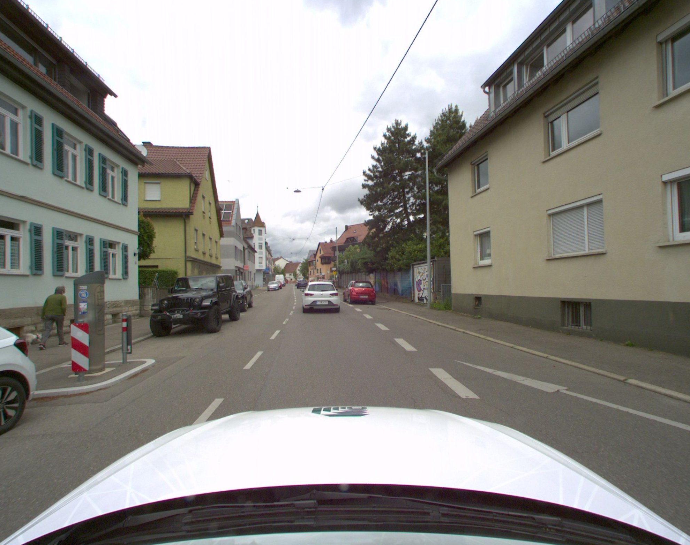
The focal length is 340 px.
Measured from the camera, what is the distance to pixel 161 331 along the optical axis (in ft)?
33.5

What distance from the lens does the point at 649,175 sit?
7.28 metres

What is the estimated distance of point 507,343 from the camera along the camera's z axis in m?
8.35

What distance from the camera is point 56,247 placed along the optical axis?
9.75 meters

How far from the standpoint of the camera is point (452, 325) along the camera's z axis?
11.5 m

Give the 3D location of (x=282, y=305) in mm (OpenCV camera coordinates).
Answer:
(-3867, 2011, 20669)

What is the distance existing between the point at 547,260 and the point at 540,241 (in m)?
0.65

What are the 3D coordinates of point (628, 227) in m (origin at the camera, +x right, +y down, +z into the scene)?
(6.27, -0.98, 7.73)

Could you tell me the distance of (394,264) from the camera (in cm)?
2223

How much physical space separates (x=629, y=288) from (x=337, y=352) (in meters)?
6.64

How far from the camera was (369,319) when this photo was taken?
13027 mm

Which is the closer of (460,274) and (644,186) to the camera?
(644,186)

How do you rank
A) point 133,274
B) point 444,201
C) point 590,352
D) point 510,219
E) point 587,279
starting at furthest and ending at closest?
point 444,201 > point 133,274 > point 510,219 > point 587,279 > point 590,352

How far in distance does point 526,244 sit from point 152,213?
827 inches

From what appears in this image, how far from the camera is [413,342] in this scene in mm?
8349

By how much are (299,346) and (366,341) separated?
65.8 inches

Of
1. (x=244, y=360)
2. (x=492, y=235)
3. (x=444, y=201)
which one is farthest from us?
(x=444, y=201)

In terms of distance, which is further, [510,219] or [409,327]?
[510,219]

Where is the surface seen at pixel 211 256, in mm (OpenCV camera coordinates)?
(-11196, -1266, 27880)

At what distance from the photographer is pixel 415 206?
22.4m

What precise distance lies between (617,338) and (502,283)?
441 centimetres

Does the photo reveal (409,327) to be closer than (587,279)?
No

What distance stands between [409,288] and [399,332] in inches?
471
